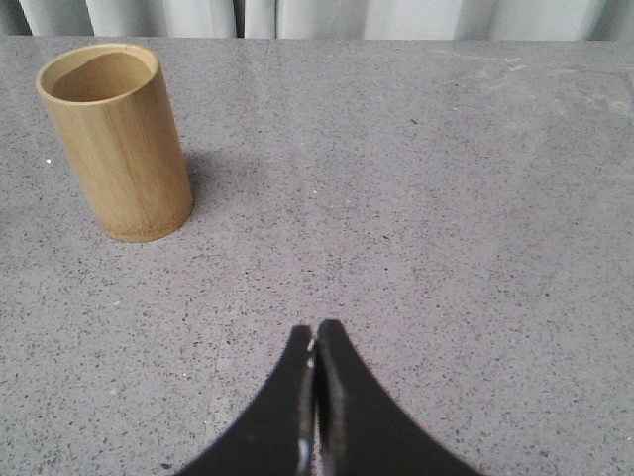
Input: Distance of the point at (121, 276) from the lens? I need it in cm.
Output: 36.8 centimeters
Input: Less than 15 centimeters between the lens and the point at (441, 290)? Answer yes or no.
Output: no
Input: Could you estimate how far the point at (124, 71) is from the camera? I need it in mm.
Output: 353 millimeters
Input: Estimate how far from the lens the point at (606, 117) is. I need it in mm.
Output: 527 millimeters
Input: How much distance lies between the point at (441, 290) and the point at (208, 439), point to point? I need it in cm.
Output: 19.1 centimeters
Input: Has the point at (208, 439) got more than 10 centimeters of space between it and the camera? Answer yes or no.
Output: yes
